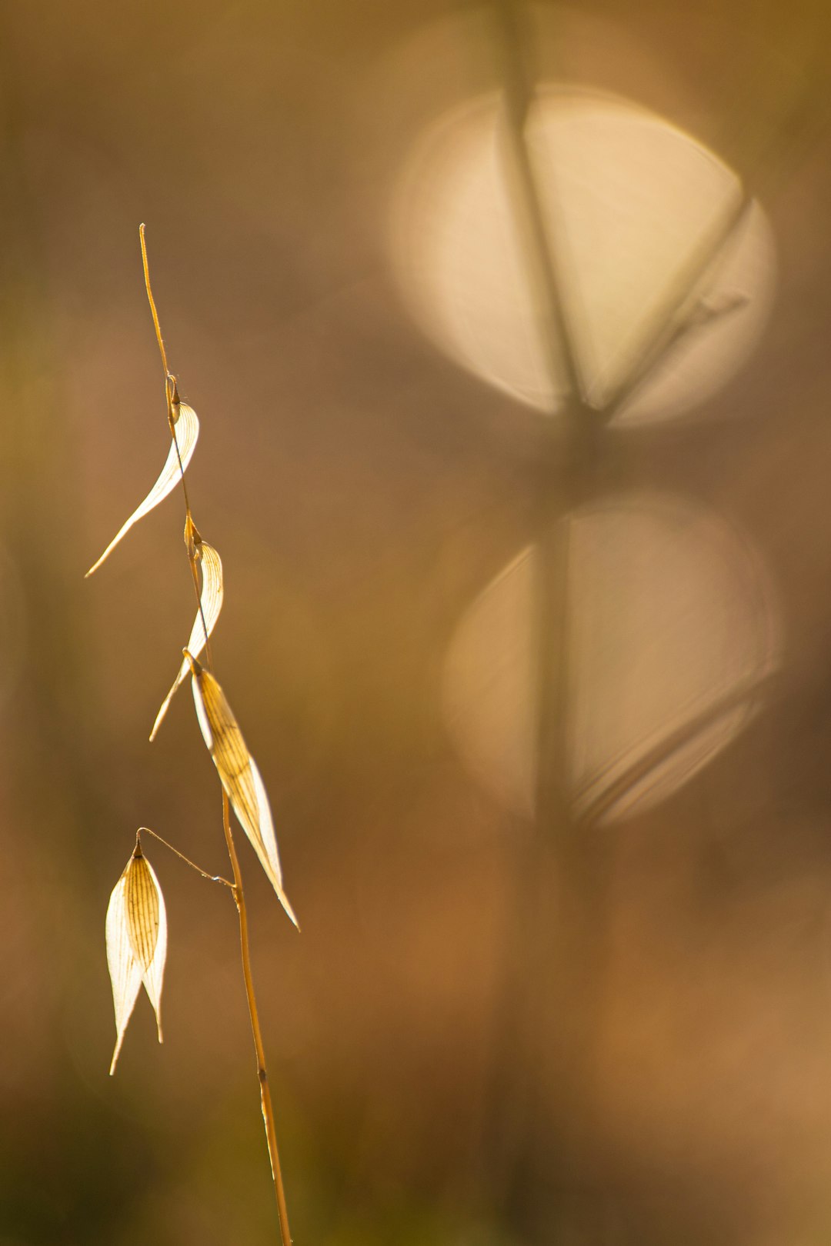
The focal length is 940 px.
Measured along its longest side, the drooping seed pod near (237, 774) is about 23 millimeters.
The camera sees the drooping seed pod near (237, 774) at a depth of 73 millimeters.
